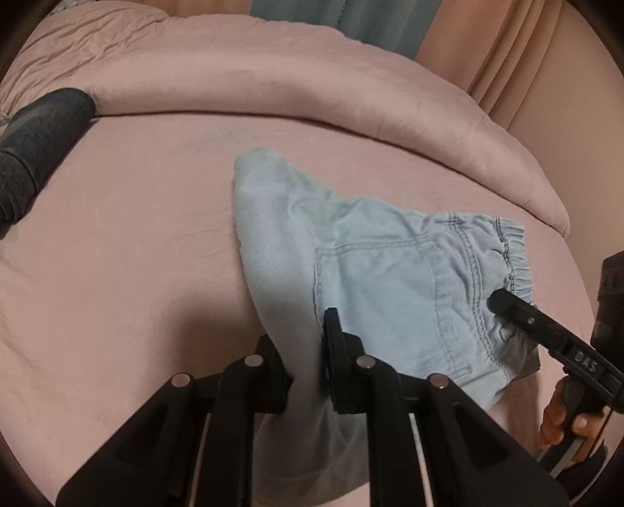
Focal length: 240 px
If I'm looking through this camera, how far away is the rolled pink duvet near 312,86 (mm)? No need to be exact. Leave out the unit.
246
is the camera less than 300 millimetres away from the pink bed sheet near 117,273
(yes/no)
yes
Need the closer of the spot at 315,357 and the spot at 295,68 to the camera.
spot at 315,357
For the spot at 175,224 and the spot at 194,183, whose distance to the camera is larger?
spot at 194,183
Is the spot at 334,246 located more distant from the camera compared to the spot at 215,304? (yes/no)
yes
